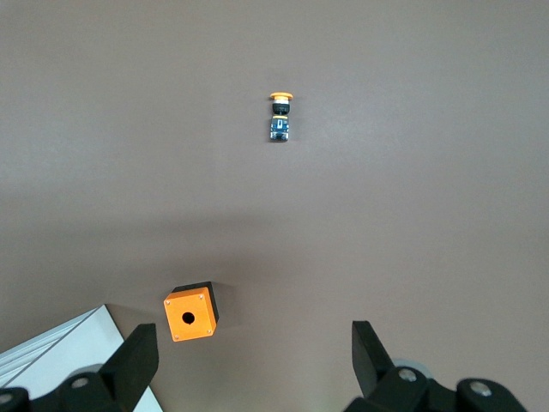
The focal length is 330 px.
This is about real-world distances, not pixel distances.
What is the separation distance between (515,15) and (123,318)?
87.8 centimetres

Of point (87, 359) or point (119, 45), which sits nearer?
point (87, 359)

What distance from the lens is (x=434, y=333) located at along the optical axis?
24.71 inches

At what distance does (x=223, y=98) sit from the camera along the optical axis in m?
0.578

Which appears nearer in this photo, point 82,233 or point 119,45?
point 119,45

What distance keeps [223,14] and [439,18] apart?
366 millimetres

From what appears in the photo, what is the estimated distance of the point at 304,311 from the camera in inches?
24.59

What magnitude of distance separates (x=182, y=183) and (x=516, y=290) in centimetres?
65.0

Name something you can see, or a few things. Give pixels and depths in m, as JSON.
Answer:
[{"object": "button", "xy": [280, 116], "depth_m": 0.549}, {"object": "orange box", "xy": [190, 315], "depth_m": 0.576}]

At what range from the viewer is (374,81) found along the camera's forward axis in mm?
571

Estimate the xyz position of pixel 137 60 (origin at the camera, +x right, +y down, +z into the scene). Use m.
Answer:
(-0.241, -0.254, 0.571)

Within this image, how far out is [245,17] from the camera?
0.560 meters

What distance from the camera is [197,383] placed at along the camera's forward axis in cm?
64.5

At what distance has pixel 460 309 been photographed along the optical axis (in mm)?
621

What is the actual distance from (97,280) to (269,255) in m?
0.328

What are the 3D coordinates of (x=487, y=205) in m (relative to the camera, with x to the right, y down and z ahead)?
(0.382, -0.003, 0.596)

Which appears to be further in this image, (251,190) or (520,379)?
(520,379)

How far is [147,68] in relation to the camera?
0.572 m
